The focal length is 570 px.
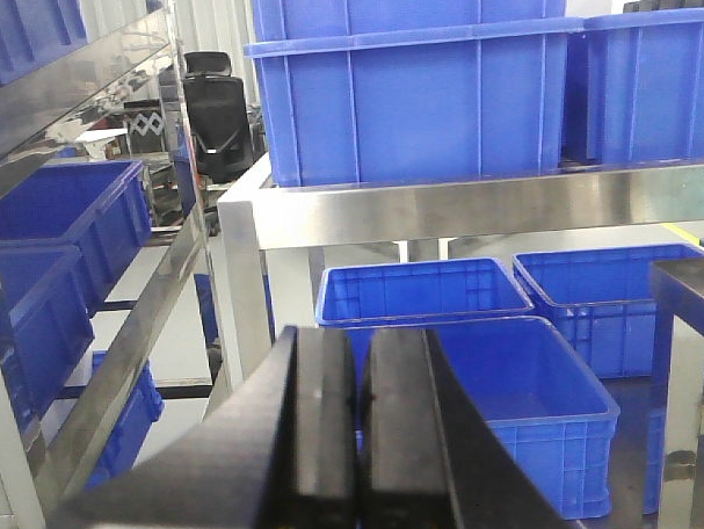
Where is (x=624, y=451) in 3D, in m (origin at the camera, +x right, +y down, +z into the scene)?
(0.436, 0.299, 0.949)

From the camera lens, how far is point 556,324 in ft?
3.622

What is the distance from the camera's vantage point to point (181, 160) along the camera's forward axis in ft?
4.005

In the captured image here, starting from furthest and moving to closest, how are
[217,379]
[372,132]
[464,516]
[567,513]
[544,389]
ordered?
1. [217,379]
2. [544,389]
3. [567,513]
4. [372,132]
5. [464,516]

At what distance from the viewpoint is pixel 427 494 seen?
2.83 inches

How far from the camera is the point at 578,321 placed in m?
1.098

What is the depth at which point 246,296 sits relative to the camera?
62.1cm

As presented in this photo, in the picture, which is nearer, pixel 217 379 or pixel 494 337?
pixel 494 337

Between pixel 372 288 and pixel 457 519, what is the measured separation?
1301mm

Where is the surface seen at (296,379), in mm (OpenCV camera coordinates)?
(-9, 19, 97)

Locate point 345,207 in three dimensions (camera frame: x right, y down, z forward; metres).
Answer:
(-0.007, -0.059, 0.588)

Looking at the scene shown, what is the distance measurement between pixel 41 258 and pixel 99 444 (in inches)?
11.42

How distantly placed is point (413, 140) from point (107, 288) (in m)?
0.662

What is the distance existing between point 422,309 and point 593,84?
0.815 meters

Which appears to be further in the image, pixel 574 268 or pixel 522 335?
pixel 574 268

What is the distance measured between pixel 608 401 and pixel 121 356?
2.241 ft

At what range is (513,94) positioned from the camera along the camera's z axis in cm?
59.3

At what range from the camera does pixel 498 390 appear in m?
1.069

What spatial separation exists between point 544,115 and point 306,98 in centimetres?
24.9

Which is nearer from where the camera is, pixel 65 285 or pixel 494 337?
pixel 65 285

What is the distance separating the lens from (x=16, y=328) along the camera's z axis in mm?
698

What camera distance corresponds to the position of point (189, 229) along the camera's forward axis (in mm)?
1203

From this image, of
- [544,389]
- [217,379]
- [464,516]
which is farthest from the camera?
[217,379]
